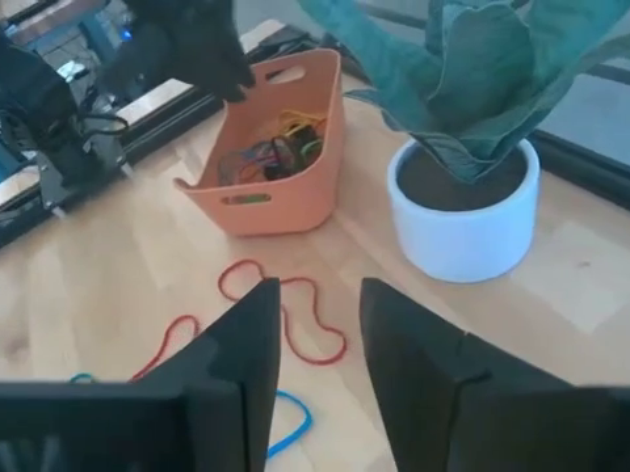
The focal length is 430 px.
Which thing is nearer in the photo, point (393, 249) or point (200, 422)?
point (200, 422)

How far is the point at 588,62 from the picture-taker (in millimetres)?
188

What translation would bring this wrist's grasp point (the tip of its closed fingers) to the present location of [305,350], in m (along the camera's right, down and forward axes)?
(-0.009, 0.069, 0.214)

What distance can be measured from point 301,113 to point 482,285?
11.72 inches

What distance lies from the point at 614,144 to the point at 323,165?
0.754ft

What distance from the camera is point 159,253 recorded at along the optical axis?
0.440 metres

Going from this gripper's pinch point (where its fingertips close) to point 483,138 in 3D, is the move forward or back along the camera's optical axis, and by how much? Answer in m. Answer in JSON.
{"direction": "forward", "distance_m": 0.117}

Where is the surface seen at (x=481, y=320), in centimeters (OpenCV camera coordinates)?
(11.3, 5.8, 30.4)

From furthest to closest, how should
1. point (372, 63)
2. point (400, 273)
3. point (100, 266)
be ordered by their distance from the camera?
point (100, 266) → point (400, 273) → point (372, 63)

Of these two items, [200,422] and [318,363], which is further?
[318,363]

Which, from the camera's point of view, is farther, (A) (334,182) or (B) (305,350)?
(A) (334,182)

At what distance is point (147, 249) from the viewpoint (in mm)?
450

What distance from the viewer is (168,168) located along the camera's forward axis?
0.543m

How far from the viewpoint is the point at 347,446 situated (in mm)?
273

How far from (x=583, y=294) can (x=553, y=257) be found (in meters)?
0.033

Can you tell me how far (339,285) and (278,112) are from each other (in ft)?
0.837

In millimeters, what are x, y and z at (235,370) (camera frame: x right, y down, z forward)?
(-12, 20, 61)

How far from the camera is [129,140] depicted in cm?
58.2

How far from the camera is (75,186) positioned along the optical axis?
531 millimetres

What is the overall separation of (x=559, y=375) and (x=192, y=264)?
312 millimetres

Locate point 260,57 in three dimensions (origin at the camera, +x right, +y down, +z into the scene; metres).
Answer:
(-0.083, -0.270, 0.635)

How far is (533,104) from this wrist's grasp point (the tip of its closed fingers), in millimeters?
178

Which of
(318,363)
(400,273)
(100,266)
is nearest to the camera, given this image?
(318,363)

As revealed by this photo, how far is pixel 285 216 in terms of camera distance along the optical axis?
38.0 cm

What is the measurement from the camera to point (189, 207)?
477mm

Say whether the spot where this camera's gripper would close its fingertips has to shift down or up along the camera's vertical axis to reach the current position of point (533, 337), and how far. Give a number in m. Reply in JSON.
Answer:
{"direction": "down", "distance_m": 0.048}

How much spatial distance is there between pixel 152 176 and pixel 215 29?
0.258 m
